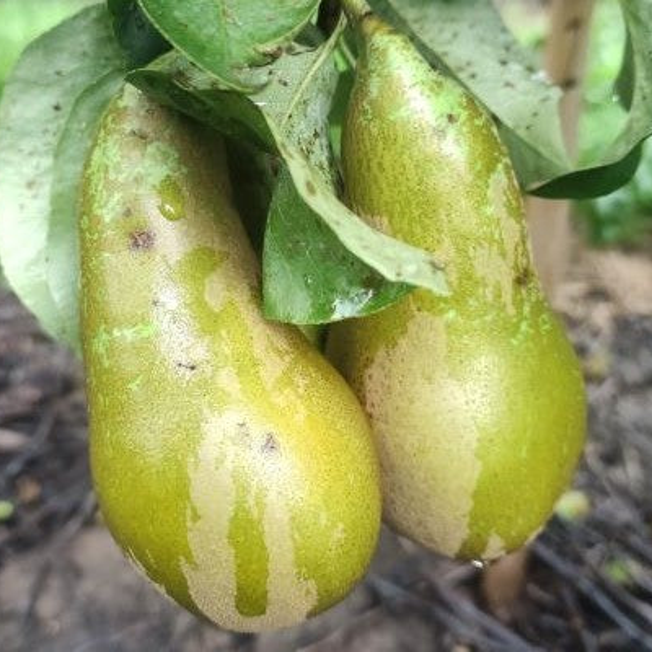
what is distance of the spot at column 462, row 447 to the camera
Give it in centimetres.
The depth is 36.2 cm.
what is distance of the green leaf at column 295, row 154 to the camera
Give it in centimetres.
The depth is 32.5 cm.
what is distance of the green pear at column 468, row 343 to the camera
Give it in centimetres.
The depth is 36.5 cm.
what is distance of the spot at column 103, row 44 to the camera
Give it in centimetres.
The depth is 39.7 cm.
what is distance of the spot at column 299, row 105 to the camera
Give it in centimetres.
The depth is 36.4 cm.
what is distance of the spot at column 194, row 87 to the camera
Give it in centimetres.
The depth is 34.7 cm.
